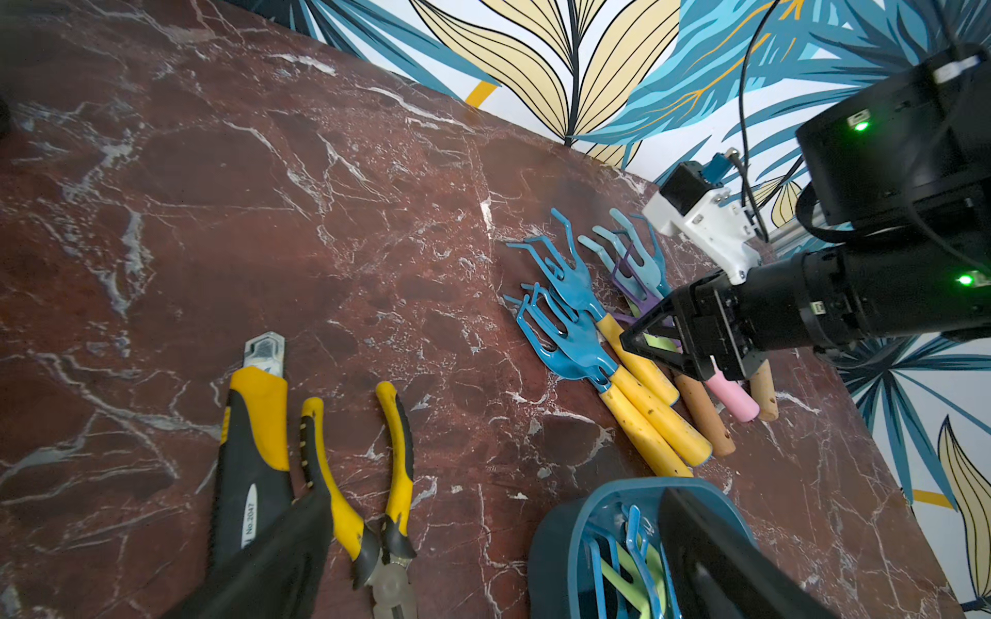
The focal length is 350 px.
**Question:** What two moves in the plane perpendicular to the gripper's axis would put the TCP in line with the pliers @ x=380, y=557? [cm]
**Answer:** 6.2 centimeters left / 11.0 centimeters down.

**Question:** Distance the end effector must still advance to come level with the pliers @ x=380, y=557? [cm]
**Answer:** Approx. 4.8 centimeters.

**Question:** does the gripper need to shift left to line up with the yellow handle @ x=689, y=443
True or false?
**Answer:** False.

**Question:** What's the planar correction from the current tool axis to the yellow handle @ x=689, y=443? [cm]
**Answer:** 16.9 centimeters right / 14.6 centimeters down.

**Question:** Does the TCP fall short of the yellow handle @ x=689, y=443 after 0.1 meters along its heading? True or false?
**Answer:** True.

